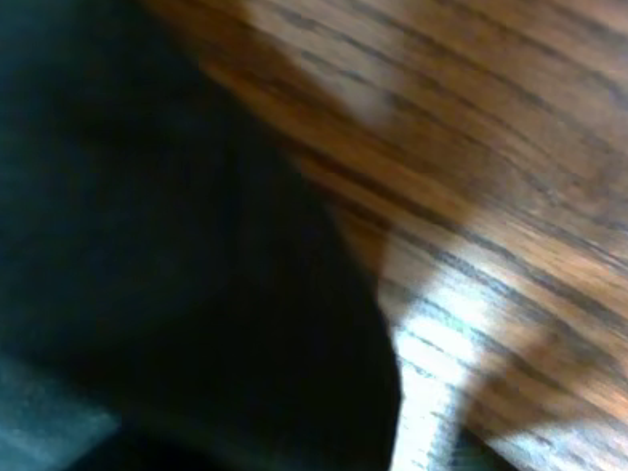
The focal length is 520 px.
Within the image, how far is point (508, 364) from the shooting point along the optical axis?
0.283ft

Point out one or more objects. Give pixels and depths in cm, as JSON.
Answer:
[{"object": "black garment", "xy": [63, 209], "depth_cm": 9.0}]

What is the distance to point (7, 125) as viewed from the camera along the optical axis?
0.086 metres

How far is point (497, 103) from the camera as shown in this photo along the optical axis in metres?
0.070

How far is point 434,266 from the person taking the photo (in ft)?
0.273

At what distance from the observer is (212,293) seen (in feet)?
0.292

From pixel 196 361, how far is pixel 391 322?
36 millimetres

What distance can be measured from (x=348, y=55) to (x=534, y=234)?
0.037 metres

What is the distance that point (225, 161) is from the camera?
0.083 metres

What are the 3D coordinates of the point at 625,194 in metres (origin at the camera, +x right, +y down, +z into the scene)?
(0.041, -0.005, 0.069)

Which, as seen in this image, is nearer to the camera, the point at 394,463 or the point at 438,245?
the point at 438,245

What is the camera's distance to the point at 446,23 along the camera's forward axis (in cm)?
6.8

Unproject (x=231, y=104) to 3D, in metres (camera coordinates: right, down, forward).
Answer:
(-0.013, -0.020, 0.082)

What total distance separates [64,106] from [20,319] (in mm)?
45

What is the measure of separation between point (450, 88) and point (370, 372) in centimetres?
5.0

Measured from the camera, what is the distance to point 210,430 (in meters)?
0.095

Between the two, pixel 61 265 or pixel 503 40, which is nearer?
pixel 503 40
